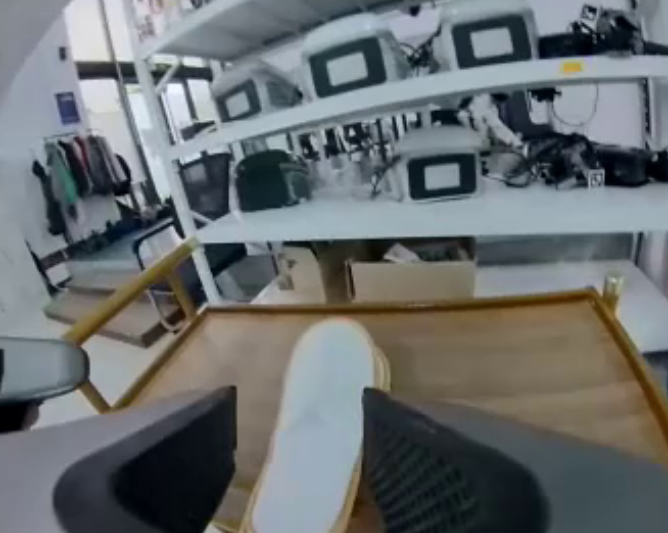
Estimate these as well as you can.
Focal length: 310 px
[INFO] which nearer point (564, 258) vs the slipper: The slipper.
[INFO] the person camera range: Person not found.
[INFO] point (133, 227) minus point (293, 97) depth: 2.46 meters.
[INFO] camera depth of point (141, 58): 0.89 meters.
